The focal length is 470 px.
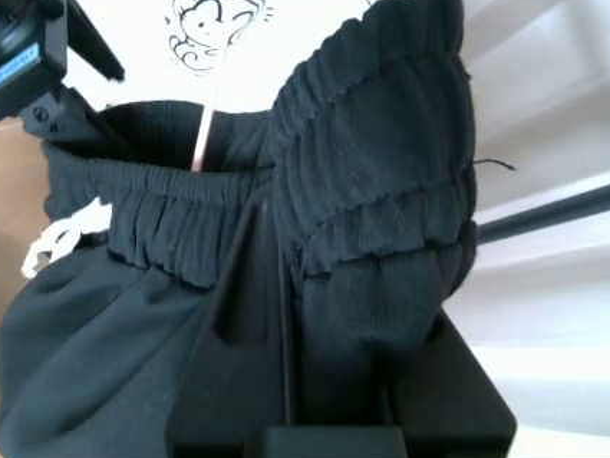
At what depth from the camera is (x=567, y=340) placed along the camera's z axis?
2.429ft

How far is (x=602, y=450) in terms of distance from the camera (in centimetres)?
75.7

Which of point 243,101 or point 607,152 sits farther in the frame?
point 243,101

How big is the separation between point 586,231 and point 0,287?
3.905 feet

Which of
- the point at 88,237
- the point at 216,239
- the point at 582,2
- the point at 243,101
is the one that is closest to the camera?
the point at 216,239

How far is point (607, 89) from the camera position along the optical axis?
0.58m

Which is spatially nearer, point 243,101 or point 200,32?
point 200,32

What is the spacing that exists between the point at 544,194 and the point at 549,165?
40 millimetres

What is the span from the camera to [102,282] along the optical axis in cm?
17.9

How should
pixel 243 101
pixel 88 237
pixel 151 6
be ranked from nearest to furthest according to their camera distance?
pixel 88 237 < pixel 151 6 < pixel 243 101

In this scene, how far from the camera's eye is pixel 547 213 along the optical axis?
16.47 inches

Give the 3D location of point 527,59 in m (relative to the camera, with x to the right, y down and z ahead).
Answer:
(0.298, -0.229, 0.638)

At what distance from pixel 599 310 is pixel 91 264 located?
0.72 metres

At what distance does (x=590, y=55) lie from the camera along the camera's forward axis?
0.58 m

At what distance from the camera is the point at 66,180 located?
0.22 metres

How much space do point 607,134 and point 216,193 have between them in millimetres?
603

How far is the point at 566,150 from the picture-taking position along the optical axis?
2.098ft

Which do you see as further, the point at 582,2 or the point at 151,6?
the point at 151,6

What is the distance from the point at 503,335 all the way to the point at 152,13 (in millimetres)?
782

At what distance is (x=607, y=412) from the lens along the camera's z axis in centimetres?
72.9

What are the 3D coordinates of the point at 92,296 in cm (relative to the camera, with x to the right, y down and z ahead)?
(-8.5, 2.7, 18.0)

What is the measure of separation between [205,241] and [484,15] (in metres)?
0.68

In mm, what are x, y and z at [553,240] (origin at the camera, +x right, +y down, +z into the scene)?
(373, 17, 726)
